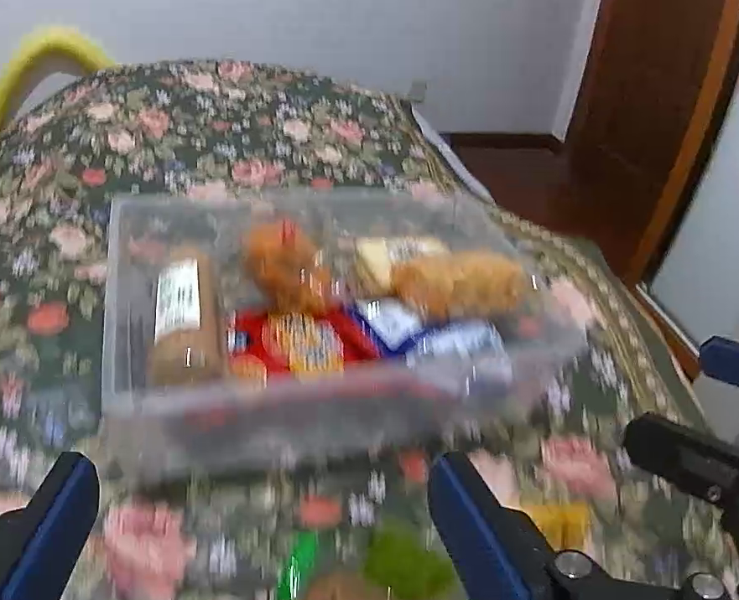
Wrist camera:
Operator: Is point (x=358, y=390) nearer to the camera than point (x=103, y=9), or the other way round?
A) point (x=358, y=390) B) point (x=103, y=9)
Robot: A
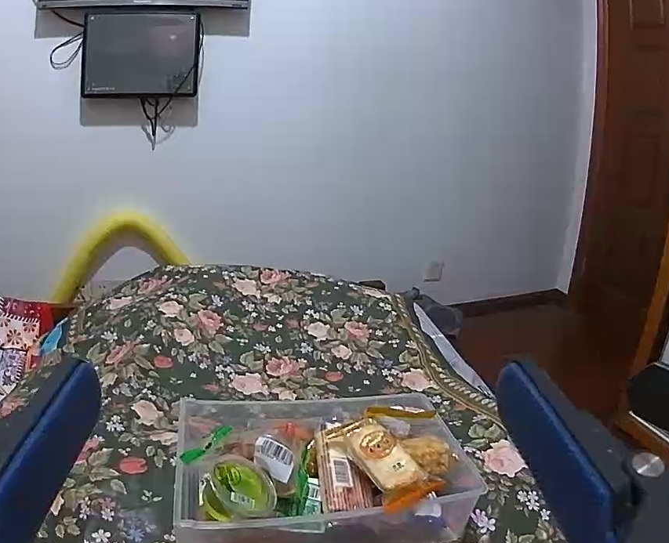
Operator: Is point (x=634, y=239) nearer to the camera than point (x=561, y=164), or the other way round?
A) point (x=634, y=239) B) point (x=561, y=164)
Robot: A
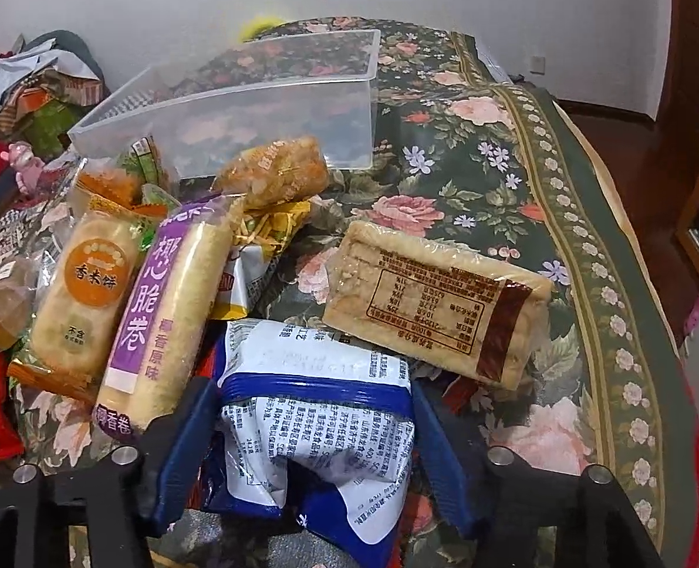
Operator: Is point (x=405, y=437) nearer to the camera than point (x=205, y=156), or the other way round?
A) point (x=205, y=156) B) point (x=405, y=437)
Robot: B
